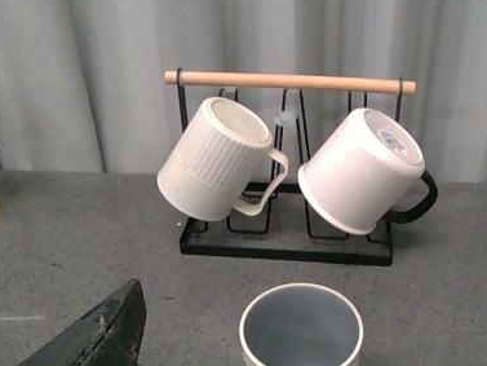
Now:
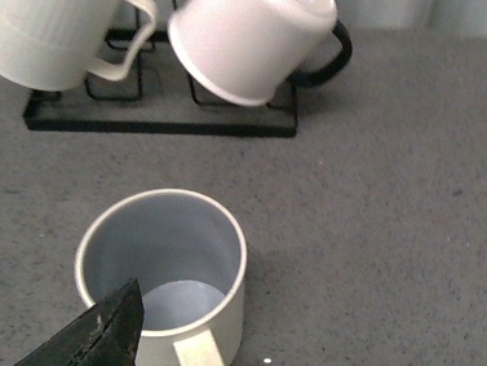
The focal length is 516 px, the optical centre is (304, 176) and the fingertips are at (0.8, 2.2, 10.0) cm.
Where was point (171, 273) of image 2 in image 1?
[293, 363]
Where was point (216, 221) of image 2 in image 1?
[338, 311]
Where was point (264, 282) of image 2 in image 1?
out of view
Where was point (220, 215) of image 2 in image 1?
[342, 304]
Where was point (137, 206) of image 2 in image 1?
[277, 295]
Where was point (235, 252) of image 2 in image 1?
[353, 335]
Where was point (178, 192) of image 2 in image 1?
[309, 286]
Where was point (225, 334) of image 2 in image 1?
out of view
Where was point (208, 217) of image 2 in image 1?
[332, 307]
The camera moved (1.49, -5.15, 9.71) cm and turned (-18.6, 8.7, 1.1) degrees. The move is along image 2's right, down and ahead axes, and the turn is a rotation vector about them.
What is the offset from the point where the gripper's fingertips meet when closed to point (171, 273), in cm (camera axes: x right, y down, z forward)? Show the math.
In image 1: (293, 363)
Lens distortion: small
With the camera's turn undone = (293, 363) rotated by (18.6, -8.7, -1.1) degrees = (218, 190)
Shift in y = 190 − 273 = -83 px
Pixels from centre = 190 − 176 = 14 px
Depth = (focal length × move down − pixels from centre × move ahead) ÷ shift = (516 × (-5.15) − 14 × 9.71) ÷ (-83) = (-2657.4 − 135.94) ÷ (-83) = -2793.34 ÷ (-83) = 33.7 cm
Right of the camera = (x − centre x) × depth ÷ focal length = (171 − 304) × 33.7 ÷ 516 = -8.7 cm
Down from the camera = (y − centre y) × depth ÷ focal length = (273 − 176) × 33.7 ÷ 516 = 6.3 cm
Offset = (right, down, depth) − fingertips = (-8.7, 6.3, 33.7) − (0.8, 2.2, 10.0) = (-9.5, 4.1, 23.7) cm
Between the fingers? no
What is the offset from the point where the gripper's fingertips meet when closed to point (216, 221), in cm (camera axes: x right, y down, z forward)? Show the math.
In image 1: (338, 311)
Lens distortion: small
With the camera's turn undone = (338, 311) rotated by (18.6, -8.7, -1.1) degrees = (260, 140)
Shift in y = 140 − 221 = -81 px
Pixels from centre = 140 − 176 = -36 px
Depth = (focal length × move down − pixels from centre × move ahead) ÷ shift = (516 × (-5.15) − (-36) × 9.71) ÷ (-81) = (-2657.4 − (-349.56)) ÷ (-81) = -2307.84 ÷ (-81) = 28.5 cm
Right of the camera = (x − centre x) × depth ÷ focal length = (216 − 304) × 28.5 ÷ 516 = -4.9 cm
Down from the camera = (y − centre y) × depth ÷ focal length = (221 − 176) × 28.5 ÷ 516 = 2.5 cm
Offset = (right, down, depth) − fingertips = (-4.9, 2.5, 28.5) − (0.8, 2.2, 10.0) = (-5.7, 0.3, 18.5) cm
Between the fingers? no
